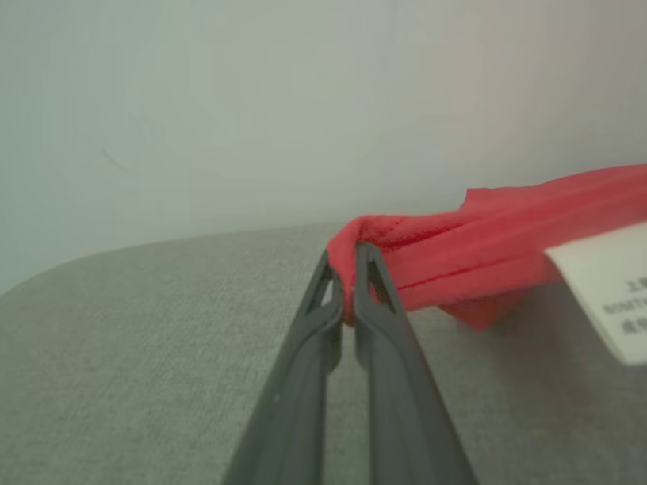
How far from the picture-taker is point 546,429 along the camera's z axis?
107mm

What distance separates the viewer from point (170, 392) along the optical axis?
0.505ft

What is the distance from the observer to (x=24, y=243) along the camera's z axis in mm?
513

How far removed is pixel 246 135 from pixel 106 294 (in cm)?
21.5

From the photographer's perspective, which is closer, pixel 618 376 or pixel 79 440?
pixel 618 376

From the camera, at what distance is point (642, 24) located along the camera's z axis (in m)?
0.286

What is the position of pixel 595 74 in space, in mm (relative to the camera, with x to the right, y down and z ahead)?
(234, -145, 312)

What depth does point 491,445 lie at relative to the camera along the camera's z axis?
4.22 inches

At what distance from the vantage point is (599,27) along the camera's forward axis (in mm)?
294

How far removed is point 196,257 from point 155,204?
236mm

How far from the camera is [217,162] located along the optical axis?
1.354 feet

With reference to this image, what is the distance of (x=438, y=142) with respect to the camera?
36.5 cm

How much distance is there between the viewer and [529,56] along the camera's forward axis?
31.4cm

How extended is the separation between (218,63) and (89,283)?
225mm

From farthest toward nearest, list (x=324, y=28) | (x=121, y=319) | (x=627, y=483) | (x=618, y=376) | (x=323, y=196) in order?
(x=323, y=196) > (x=324, y=28) > (x=121, y=319) > (x=618, y=376) > (x=627, y=483)

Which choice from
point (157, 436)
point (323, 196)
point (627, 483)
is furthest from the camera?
point (323, 196)

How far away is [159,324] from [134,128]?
28.8cm

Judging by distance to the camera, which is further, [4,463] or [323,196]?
[323,196]

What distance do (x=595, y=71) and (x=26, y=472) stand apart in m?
0.446

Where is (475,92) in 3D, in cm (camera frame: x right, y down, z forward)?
(13.7, -13.5, 33.6)

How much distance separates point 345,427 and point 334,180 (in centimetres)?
30.5

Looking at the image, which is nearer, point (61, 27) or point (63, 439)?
point (63, 439)

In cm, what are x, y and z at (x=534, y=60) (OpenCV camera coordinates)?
(18.0, -15.6, 31.5)
